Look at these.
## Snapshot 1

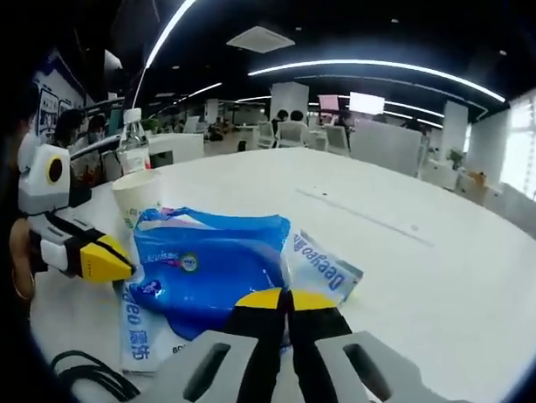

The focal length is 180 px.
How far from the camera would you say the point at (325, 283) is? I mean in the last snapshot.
Estimated at 14.8 cm.

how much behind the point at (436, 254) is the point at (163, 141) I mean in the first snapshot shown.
The point at (163, 141) sits 139.4 cm further back.

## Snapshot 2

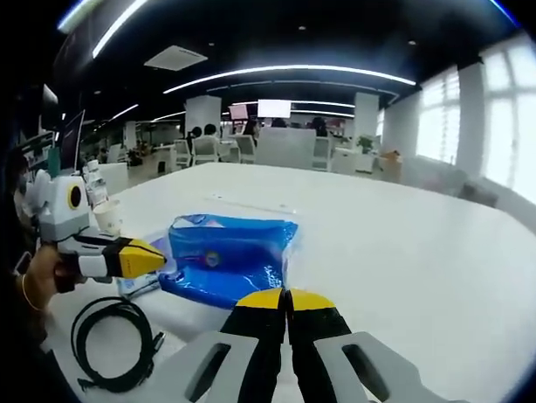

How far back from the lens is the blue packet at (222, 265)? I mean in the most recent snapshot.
Approximately 15.3 cm.

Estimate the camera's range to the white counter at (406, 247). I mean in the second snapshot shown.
29.8 cm.

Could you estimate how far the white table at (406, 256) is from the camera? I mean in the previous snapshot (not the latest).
Depth: 19.2 cm.

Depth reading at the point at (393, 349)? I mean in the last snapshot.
Around 11.7 cm.

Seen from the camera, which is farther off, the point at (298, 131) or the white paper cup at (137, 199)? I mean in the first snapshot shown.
The point at (298, 131), by depth.

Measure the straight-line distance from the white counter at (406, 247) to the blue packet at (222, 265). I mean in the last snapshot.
Around 35.9 cm, point to point.

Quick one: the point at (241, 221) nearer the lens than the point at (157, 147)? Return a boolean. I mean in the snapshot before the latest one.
true

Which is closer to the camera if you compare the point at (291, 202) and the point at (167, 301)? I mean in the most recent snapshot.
That would be the point at (167, 301).

